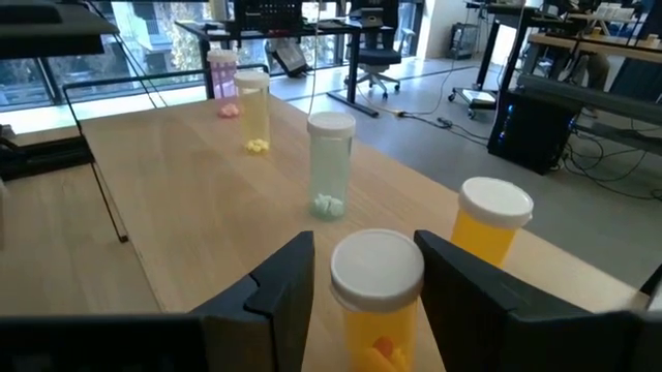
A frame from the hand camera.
(1) Turning the photo upside down by spinning it 180 degrees, on which side would the pink bottle near (221, 58) appear, left or right?
Solution: Right.
(2) If they were exactly equal in size, which would fill more of the frame: the yellow bottle near (494, 211) or the pink bottle near (221, 58)?
Solution: The yellow bottle.
(3) If a flash went off at the camera, which object would its light reach first, the yellow bottle near (494, 211) or the pink bottle near (221, 58)?
Solution: The yellow bottle.
(4) From the camera's view, which of left or right makes the statement 'the pink bottle near (221, 58) lies to the ___ of the yellow bottle near (494, 211)' true?
Solution: Left.
